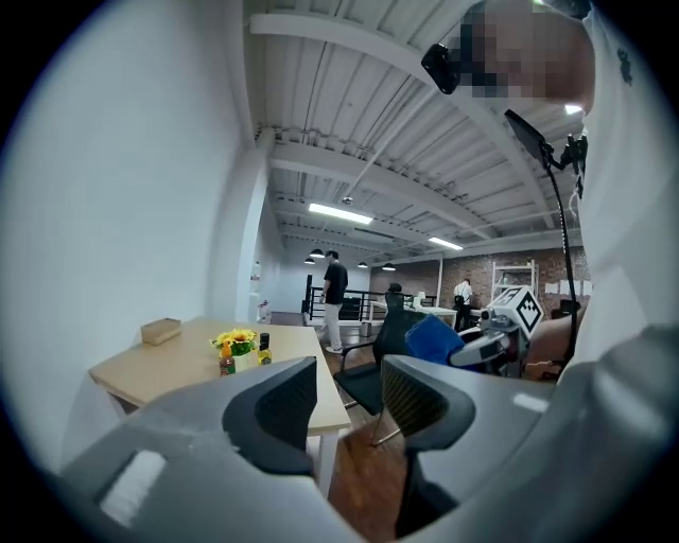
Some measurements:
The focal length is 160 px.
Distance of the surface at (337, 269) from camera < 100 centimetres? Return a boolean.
false
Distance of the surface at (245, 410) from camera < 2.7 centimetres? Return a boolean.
false
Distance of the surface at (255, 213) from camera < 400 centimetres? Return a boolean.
true
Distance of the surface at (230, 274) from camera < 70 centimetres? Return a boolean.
false
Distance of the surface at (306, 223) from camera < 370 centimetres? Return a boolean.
false
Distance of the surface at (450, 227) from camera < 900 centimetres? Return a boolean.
true
